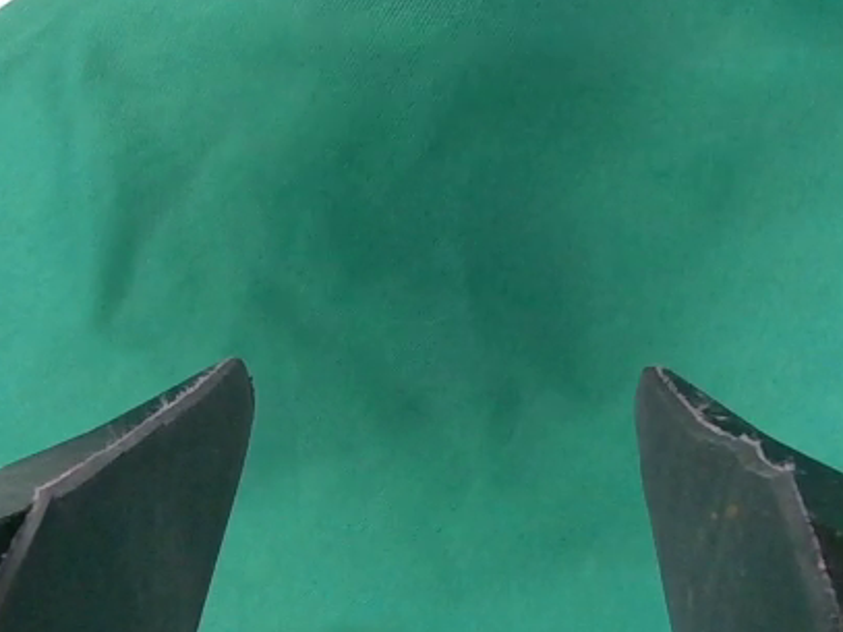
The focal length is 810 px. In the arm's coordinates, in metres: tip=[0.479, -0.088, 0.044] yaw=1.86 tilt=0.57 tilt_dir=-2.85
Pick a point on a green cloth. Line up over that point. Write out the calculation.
Green cloth: at (458, 106)
Going straight down, the gripper lands at: (445, 334)
Offset right in the picture: about 0.003 m
Offset up in the picture: about 0.048 m
Picture right, in the arm's axes = (cos(yaw), sin(yaw)) = (cos(1.86), sin(1.86)) = (-0.285, 0.958)
Picture up, in the arm's axes = (-sin(yaw), cos(yaw)) = (-0.958, -0.285)
Move = offset right * picture right + offset up * picture up = 0.003 * (-0.285, 0.958) + 0.048 * (-0.958, -0.285) = (-0.047, -0.011) m
Target = tip + move = (0.479, -0.088) + (-0.047, -0.011) = (0.432, -0.099) m
Length of the move = sqrt((-0.047)^2 + (-0.011)^2) = 0.048 m
Already lined up (within 0.02 m)? 0.048 >= 0.02, so no
